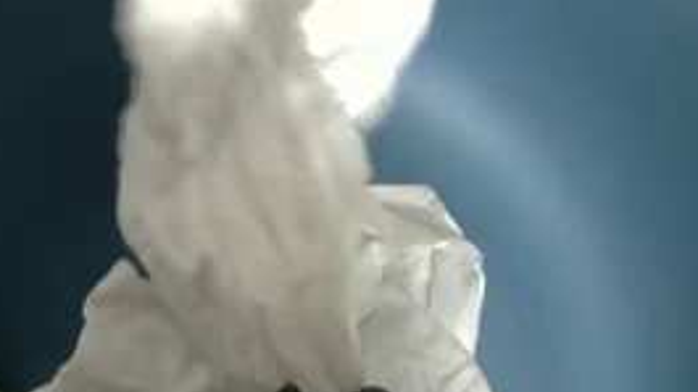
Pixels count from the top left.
Q1. Is the point at (93, 40) nearer to the point the photo was taken from than the point at (533, 290)? Format: JSON
A1. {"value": true}

Q2. Estimate the camera's range to the point at (114, 114). Answer in metres. Format: JSON
A2. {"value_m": 0.160}

Q3. What's the distance between the point at (586, 306) and the point at (6, 256) in metres? Format: JSON
A3. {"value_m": 0.112}

